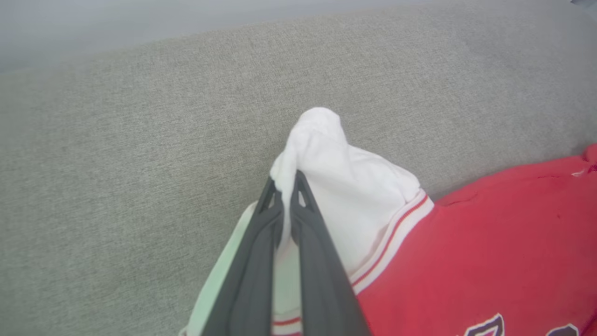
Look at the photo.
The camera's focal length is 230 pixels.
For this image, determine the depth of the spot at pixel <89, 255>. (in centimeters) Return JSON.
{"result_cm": 14.5}
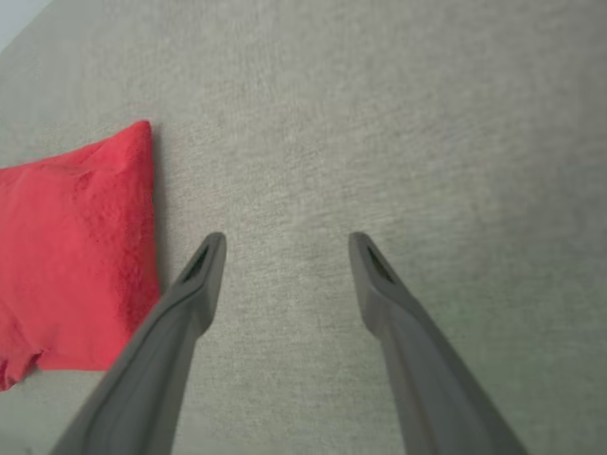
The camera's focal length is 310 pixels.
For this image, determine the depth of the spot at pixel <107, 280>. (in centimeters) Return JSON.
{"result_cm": 15.7}
